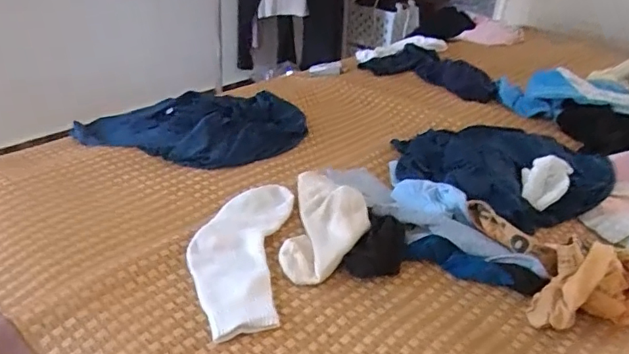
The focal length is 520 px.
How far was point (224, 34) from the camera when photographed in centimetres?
237.9

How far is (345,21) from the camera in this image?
2.318 meters

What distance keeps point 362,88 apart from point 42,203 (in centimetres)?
67.5

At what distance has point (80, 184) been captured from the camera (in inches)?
30.26

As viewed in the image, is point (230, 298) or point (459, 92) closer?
point (230, 298)

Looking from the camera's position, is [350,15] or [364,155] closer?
[364,155]

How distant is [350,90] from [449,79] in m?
0.246

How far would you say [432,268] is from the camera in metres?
0.644

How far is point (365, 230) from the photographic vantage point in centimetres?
65.0

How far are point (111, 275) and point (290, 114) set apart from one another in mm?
461

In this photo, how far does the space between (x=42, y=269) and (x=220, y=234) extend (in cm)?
21.3

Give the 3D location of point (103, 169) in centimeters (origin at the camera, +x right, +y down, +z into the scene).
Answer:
(-32.9, -1.1, 80.6)

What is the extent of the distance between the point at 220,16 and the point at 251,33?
0.167 meters

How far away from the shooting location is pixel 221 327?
1.792 feet

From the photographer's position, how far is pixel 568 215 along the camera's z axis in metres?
0.755

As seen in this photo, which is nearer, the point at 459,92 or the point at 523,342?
the point at 523,342

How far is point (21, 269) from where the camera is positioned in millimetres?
615

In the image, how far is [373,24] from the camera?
2.326 metres

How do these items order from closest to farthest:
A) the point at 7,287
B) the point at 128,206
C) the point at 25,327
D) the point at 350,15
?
1. the point at 25,327
2. the point at 7,287
3. the point at 128,206
4. the point at 350,15

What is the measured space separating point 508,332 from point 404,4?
6.442ft

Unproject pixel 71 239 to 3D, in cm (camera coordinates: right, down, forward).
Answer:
(-31.0, 8.0, 65.8)

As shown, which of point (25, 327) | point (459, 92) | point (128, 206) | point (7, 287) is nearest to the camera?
point (25, 327)

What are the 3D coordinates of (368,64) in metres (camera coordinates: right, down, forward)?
(0.133, -0.275, 1.260)
